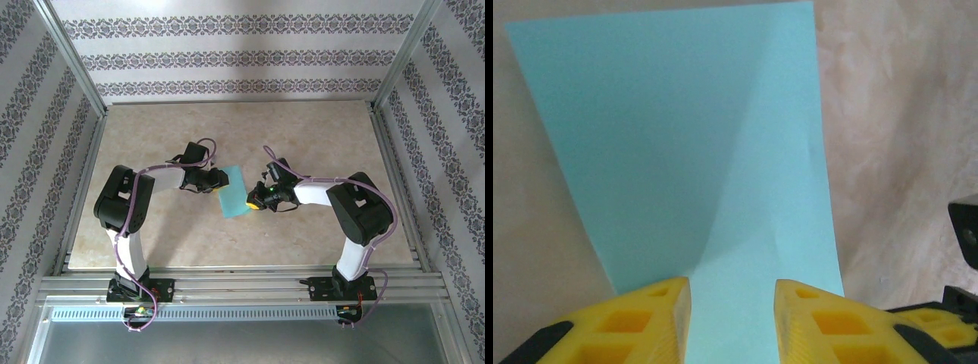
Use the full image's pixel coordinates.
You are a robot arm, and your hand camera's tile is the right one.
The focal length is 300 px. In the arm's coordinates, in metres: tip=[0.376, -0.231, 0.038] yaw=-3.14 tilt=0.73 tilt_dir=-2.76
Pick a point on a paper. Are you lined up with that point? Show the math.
Paper: pixel (683, 136)
Spot straight below the gripper: (698, 270)
Error right in the image ~ -0.005 m
Error up in the image ~ 0.048 m
Image right, in the arm's axes = (cos(yaw), sin(yaw)) = (cos(-3.14), sin(-3.14)) = (-1.000, -0.002)
Image up, in the arm's axes = (-sin(yaw), cos(yaw)) = (0.002, -1.000)
Move = error right * image right + error up * image up = -0.005 * (-1.000, -0.002) + 0.048 * (0.002, -1.000) = (0.005, -0.048) m
Goal = tip + move = (0.376, -0.231) + (0.005, -0.048) = (0.381, -0.279) m
Distance to move = sqrt(0.005**2 + (-0.048)**2) = 0.048 m
Lined up (within 0.02 m)? 0.048 >= 0.02, so no
